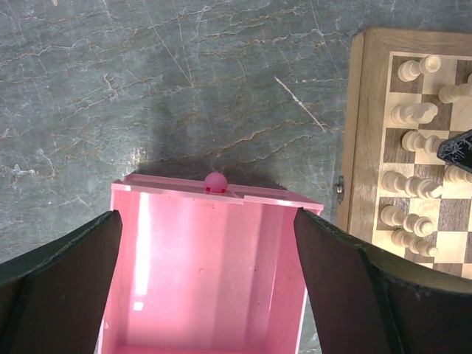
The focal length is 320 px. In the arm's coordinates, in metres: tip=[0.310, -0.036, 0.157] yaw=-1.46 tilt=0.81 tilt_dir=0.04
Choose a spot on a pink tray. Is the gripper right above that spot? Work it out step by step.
Pink tray: at (207, 293)
Going straight down, the gripper lands at: (200, 197)
Error right in the picture: about 0.009 m
Error up in the picture: about -0.101 m
Picture right, in the arm's axes = (cos(yaw), sin(yaw)) = (cos(-1.46), sin(-1.46)) = (0.111, -0.994)
Picture up, in the arm's axes = (-sin(yaw), cos(yaw)) = (0.994, 0.111)
Move = error right * picture right + error up * picture up = 0.009 * (0.111, -0.994) + (-0.101) * (0.994, 0.111) = (-0.099, -0.020) m
Goal = tip + move = (0.310, -0.036) + (-0.099, -0.020) = (0.211, -0.056) m
Distance to move = sqrt((-0.099)^2 + (-0.020)^2) = 0.101 m
Lined up (within 0.02 m)? 0.101 >= 0.02, so no
